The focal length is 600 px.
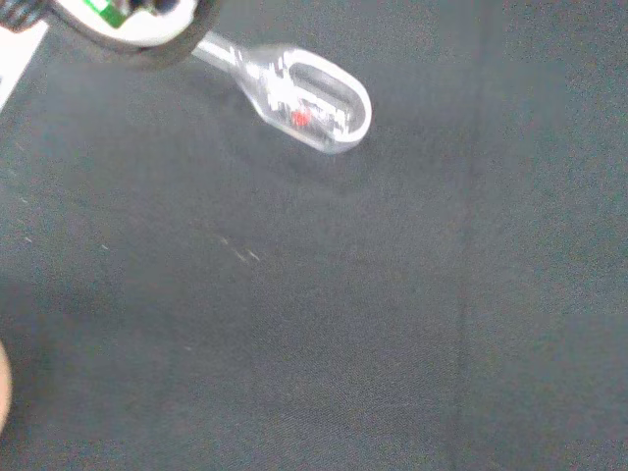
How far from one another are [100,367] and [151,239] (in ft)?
0.191

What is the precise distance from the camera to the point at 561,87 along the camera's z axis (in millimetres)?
344

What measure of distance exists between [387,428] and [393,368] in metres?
0.025

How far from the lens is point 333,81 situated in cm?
29.7

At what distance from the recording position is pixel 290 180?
0.953 feet

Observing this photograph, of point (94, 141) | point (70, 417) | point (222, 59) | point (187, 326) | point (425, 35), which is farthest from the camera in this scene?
point (425, 35)

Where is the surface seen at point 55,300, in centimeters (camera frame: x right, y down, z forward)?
(-10.8, 2.7, 24.9)

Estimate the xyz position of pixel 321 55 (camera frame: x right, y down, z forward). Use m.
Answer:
(0.002, -0.098, 0.326)

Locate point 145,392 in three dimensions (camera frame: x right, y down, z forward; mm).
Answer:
(-68, 62, 240)

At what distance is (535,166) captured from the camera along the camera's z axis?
318mm

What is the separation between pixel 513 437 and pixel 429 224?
0.102 metres

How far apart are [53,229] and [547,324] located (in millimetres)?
226

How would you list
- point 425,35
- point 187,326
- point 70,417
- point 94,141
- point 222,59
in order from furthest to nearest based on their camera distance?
point 425,35 > point 222,59 > point 94,141 > point 187,326 > point 70,417

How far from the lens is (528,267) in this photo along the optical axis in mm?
292

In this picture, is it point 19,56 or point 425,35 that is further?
point 425,35

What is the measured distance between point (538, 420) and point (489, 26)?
224 mm

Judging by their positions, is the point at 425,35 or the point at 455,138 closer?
the point at 455,138

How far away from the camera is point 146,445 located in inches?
9.12

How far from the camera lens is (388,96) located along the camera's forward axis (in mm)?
322

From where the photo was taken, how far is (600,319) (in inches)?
11.27

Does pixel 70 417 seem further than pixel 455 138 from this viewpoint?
No

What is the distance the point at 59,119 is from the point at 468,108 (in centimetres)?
20.8

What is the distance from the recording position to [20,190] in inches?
10.49
